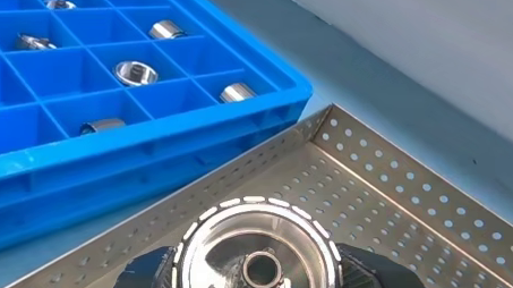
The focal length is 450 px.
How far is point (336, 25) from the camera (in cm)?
68.3
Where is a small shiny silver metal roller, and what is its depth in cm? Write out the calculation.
Position in the image: (165, 28)
Opposite edges: (149, 30), (179, 28)
Size in the image = sqrt((179 - 149)**2 + (30 - 28)**2) = 30 px
True size ~ 2.6 cm
Depth = focal length * true size / size in the image = 450 * 2.6 / 30 = 39.0 cm
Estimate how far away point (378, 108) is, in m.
0.545
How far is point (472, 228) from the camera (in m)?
0.336
